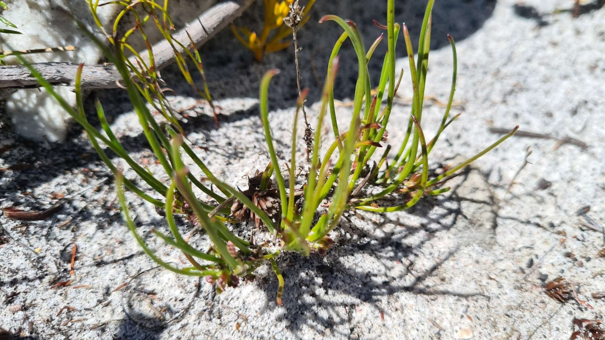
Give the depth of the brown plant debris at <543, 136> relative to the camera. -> The depth is 16.7cm.
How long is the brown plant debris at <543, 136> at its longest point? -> I'd say 4.2cm.
